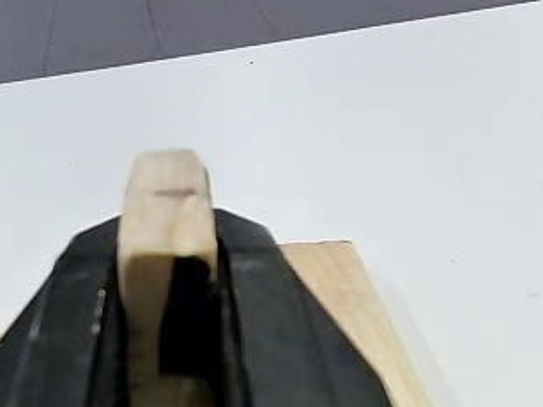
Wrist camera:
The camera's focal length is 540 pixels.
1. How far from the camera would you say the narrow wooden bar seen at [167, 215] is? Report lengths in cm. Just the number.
7.4
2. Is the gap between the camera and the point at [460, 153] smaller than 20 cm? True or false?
false
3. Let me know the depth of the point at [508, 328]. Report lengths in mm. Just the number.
232
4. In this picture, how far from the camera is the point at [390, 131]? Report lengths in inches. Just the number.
12.9
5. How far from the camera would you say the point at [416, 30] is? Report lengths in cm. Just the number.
42.4
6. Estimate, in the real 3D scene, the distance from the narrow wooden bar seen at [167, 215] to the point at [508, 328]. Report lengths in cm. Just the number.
19.6
